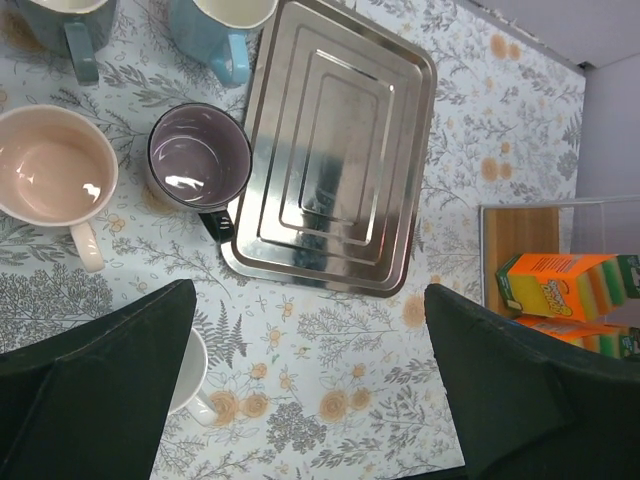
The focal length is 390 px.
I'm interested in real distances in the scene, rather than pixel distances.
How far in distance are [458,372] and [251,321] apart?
352 millimetres

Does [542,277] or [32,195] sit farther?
[542,277]

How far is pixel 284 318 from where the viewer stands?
464mm

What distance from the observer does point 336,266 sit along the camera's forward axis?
1.624 feet

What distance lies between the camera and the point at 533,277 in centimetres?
56.2

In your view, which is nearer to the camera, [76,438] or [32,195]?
[76,438]

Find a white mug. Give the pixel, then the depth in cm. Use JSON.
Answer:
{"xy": [192, 373], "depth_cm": 33.7}

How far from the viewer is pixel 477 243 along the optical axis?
616 mm

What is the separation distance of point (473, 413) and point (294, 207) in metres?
0.38

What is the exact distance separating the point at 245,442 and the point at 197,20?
1.408 ft

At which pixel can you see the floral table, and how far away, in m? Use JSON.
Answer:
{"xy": [330, 410], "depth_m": 0.495}

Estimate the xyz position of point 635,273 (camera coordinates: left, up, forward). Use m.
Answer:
(-0.435, -0.040, 0.521)

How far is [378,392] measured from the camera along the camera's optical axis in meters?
0.53

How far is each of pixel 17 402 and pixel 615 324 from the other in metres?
0.68

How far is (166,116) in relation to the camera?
317 millimetres

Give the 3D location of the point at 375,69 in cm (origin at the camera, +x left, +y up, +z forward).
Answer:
(-8.4, 23.1, 51.8)

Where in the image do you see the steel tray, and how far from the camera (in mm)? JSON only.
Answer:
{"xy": [335, 150], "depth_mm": 492}

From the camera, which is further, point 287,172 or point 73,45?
point 287,172

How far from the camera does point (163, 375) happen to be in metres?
0.12

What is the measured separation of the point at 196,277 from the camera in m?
0.42
